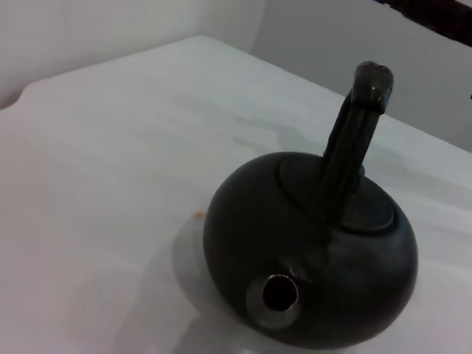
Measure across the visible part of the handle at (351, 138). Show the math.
Physical size: about 7.8 cm
Edges: (326, 210), (378, 65)
Size in pixels = sqrt((378 - 326)^2 + (210 - 65)^2) = 154 px
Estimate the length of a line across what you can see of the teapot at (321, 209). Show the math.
Physical size: about 11.5 cm
Edges: (204, 226), (392, 199)
Size in pixels = sqrt((392 - 204)^2 + (226 - 199)^2) = 190 px
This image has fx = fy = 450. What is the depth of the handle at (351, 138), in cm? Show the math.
Depth = focal length * physical size / size in pixels = 450 * 7.8 / 154 = 22.8 cm
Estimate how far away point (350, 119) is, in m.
0.216
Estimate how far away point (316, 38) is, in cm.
79.8
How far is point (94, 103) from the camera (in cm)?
44.4
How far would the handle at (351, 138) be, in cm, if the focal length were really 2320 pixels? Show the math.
Depth = focal length * physical size / size in pixels = 2320 * 7.8 / 154 = 117.5 cm
